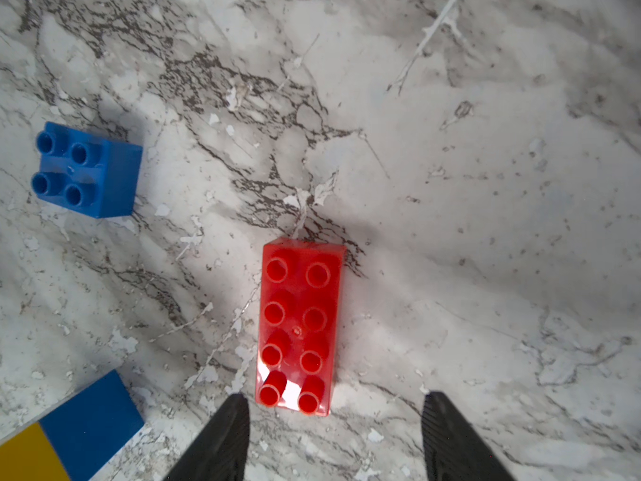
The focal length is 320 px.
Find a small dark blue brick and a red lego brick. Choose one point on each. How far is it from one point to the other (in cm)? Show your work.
Small dark blue brick: at (86, 170), depth ≈ 13.3 cm
Red lego brick: at (297, 324), depth ≈ 12.5 cm
Gap in the image plane ≈ 10.7 cm
Depth gap = 13.3 - 12.5 = 0.8 cm
Total distance = sqrt(gap in the image plane^2 + depth gap^2) = sqrt(10.7^2 + 0.8^2) = 10.7 cm
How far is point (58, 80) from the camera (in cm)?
15.1
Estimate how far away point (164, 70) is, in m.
0.142
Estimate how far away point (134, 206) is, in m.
0.152
